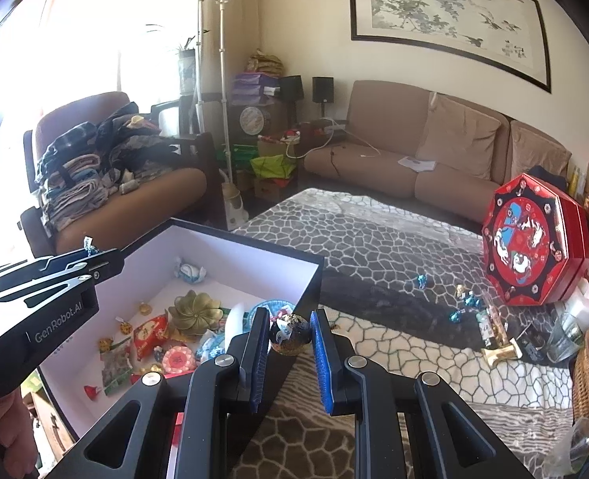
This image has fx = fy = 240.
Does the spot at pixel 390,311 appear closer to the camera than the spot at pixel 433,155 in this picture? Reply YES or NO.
YES

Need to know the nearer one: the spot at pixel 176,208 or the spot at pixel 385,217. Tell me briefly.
It looks like the spot at pixel 385,217 is nearer.

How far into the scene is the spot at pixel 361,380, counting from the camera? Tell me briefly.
The spot at pixel 361,380 sits about 6.6 cm away.

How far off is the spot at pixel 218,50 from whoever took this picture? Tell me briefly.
136.2 cm.

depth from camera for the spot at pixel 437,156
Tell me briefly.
About 126.2 cm.

